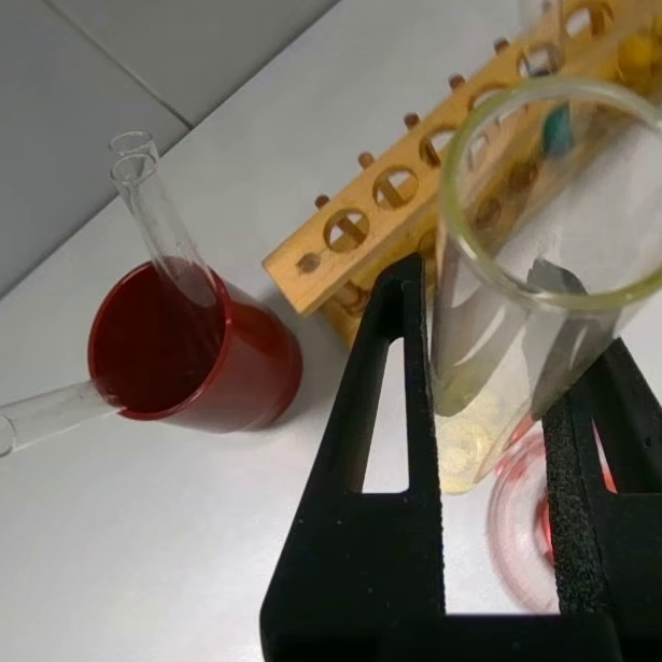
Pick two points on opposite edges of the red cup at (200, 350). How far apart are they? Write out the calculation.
Physical span: about 11.1 cm
Endpoints: (90, 332), (301, 367)
Span in the image = sqrt((301 - 90)^2 + (367 - 332)^2) = 214 px
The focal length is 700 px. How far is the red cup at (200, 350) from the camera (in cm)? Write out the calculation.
Distance = focal length * physical span / span in the image = 700 * 11.1 / 214 = 36.3 cm
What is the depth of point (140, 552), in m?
0.406
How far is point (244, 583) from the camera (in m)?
0.382
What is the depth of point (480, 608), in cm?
34.3
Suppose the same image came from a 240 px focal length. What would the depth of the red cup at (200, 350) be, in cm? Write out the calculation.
Distance = focal length * physical span / span in the image = 240 * 11.1 / 214 = 12.4 cm
